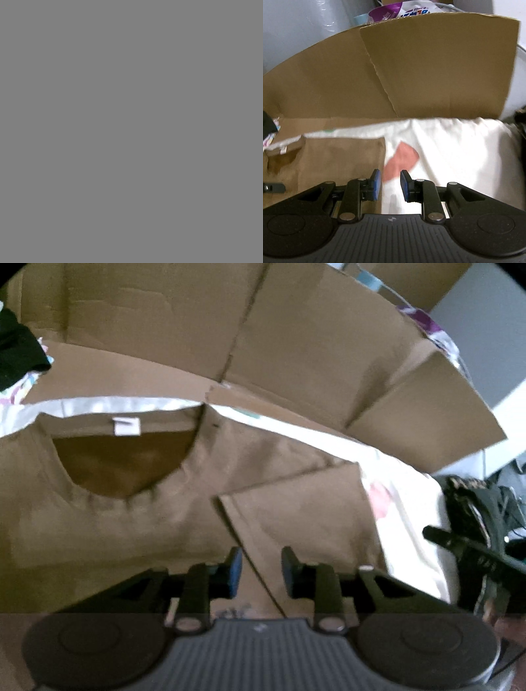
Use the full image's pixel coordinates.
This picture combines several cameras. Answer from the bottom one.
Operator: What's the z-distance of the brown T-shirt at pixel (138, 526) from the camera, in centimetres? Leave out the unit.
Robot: 17.9
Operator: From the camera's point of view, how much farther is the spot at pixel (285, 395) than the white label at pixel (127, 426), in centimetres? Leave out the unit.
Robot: 13.0
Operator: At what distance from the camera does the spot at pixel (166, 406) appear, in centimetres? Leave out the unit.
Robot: 24.2
